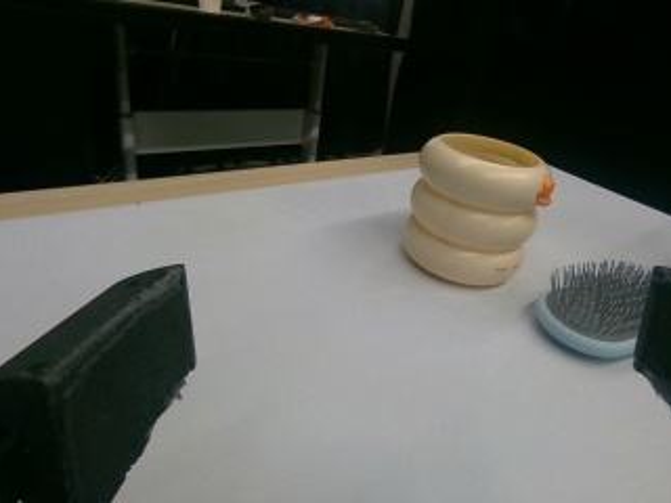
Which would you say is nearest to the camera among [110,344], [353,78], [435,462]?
[110,344]

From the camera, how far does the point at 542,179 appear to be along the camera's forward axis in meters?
0.315

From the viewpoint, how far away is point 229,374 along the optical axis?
251mm

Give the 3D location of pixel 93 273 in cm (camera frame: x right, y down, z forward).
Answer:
(-15.9, 1.5, 31.3)

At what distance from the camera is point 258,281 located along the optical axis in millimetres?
329

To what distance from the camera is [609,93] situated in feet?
4.115

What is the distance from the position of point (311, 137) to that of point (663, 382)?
6.415 ft

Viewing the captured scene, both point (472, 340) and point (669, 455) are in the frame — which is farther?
point (472, 340)

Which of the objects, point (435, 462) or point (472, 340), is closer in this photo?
point (435, 462)

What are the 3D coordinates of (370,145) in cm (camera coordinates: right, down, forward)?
(20.2, -60.6, 260.0)

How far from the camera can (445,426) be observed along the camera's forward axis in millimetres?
236

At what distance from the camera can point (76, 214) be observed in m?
0.376

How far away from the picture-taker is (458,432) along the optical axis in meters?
0.233

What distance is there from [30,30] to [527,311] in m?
1.327

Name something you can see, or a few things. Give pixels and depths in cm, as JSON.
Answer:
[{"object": "small orange knob", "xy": [548, 189], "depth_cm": 31.8}, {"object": "ringed holder", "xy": [474, 210], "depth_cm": 32.3}]

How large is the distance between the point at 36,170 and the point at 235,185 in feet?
3.564

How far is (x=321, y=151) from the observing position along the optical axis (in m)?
2.444

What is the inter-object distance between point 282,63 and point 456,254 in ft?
5.579
